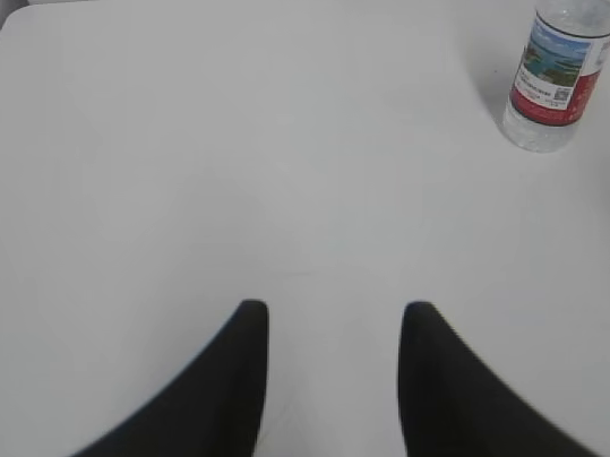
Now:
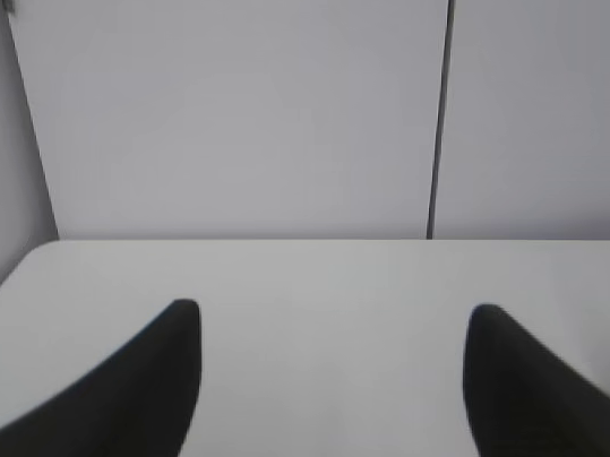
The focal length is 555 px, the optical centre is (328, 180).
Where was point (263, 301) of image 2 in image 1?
[213, 37]
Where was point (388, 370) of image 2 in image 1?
[313, 74]
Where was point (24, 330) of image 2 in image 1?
[26, 69]
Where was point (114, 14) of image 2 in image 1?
out of view
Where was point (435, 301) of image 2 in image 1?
[351, 27]
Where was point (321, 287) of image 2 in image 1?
[260, 25]
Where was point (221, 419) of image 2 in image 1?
[193, 111]
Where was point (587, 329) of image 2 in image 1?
[465, 36]
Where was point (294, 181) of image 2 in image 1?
out of view
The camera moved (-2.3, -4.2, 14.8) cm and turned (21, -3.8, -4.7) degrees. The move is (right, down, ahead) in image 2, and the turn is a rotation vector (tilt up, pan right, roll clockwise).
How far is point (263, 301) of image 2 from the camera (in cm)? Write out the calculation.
In image 1: (213, 37)
Lens distortion: small
Without the rotation = (213, 37) rotated by (-21, 3.8, 4.7) degrees = (257, 237)
Shift in y = 237 − 301 = -64 px
Pixels from centre = 237 − 180 = 57 px
Depth = (focal length × move down − pixels from centre × move ahead) / shift = (555 × (-4.2) − 57 × 14.8) / (-64) = (-2331 − 843.6) / (-64) = -3174.6 / (-64) = 49.6 cm
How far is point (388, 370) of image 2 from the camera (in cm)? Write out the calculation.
In image 1: (313, 74)
Lens distortion: small
Without the rotation = (313, 74) rotated by (-21, 3.8, 4.7) degrees = (350, 280)
Shift in y = 280 − 370 = -90 px
Pixels from centre = 280 − 180 = 100 px
Depth = (focal length × move down − pixels from centre × move ahead) / shift = (555 × (-4.2) − 100 × 14.8) / (-90) = (-2331 − 1480) / (-90) = -3811 / (-90) = 42.3 cm
